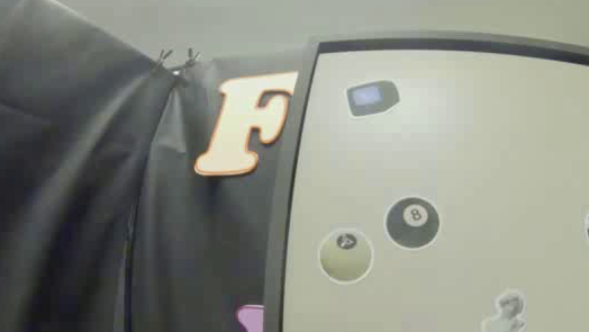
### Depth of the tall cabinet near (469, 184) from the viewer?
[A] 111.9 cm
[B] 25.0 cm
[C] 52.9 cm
[B]

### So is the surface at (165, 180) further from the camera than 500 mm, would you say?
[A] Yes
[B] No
[A]

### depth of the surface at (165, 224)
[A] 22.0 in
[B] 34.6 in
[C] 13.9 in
[B]

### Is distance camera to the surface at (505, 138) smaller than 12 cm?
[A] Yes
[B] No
[B]

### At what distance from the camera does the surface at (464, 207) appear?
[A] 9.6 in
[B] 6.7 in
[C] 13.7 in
[A]

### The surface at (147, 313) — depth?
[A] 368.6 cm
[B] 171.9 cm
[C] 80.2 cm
[C]

